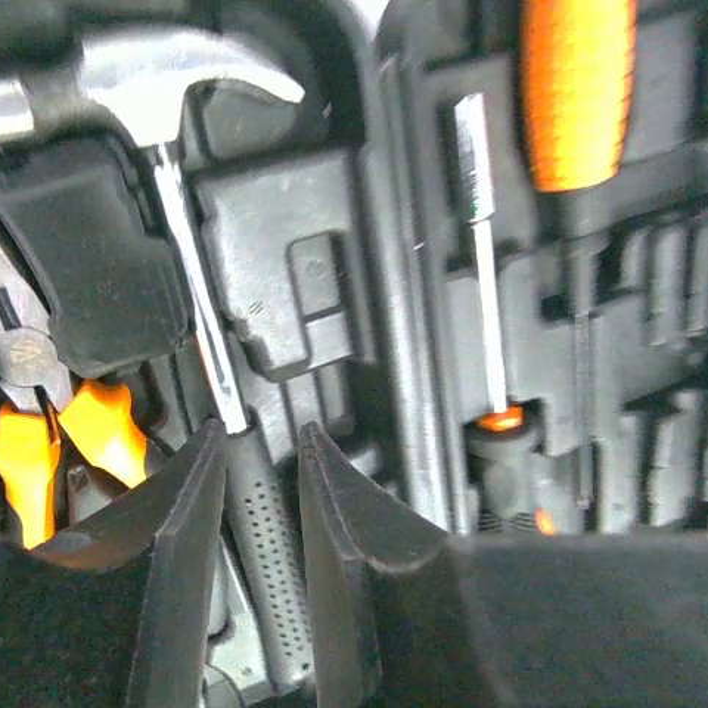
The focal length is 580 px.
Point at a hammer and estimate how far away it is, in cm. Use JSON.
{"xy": [127, 80], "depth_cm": 13.0}
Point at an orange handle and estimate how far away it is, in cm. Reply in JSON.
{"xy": [575, 40], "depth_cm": 15.6}
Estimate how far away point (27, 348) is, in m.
0.14
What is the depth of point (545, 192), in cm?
17.6
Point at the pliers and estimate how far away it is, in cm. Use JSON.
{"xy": [9, 317], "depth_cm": 13.9}
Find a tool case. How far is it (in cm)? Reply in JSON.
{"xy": [339, 258], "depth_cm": 16.1}
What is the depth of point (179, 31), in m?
0.13
